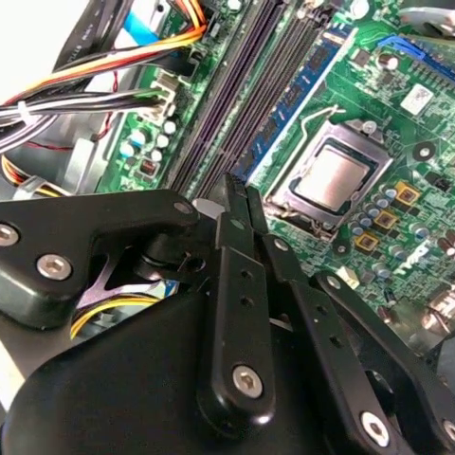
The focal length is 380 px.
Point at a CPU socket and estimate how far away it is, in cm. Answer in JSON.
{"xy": [336, 166], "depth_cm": 20.9}
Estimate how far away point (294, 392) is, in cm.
7.7
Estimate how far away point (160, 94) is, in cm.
17.5
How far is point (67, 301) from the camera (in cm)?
7.1
